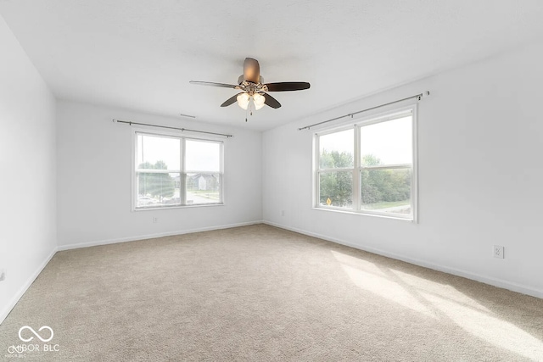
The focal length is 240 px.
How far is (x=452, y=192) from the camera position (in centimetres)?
284

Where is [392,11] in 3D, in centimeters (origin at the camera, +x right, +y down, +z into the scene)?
(97, -136, 189)

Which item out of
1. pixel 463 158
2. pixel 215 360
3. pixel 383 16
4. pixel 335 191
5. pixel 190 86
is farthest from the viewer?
pixel 335 191

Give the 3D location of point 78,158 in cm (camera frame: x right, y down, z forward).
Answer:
(-327, -37, 400)

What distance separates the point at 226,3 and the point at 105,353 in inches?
102

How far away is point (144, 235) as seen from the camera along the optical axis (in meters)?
4.60

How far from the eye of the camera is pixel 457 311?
6.65 ft

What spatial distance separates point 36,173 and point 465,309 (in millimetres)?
4782

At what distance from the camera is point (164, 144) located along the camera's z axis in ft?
16.1

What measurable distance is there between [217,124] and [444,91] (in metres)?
4.24

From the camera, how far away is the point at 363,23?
6.67 ft

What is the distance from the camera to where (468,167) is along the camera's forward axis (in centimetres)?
272

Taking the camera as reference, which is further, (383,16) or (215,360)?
(383,16)

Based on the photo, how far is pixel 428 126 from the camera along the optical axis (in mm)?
3049

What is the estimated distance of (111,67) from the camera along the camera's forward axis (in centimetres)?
282

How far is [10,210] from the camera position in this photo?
6.98 ft

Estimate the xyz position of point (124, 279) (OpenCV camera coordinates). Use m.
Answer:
(-1.69, 1.13, 2.71)

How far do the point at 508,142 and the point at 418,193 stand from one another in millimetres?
1036

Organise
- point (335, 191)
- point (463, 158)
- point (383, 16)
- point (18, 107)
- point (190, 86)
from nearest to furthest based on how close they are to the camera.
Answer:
point (383, 16), point (18, 107), point (463, 158), point (190, 86), point (335, 191)

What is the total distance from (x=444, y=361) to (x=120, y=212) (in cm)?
487

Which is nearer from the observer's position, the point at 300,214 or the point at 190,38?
the point at 190,38

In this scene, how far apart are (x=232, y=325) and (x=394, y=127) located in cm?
334
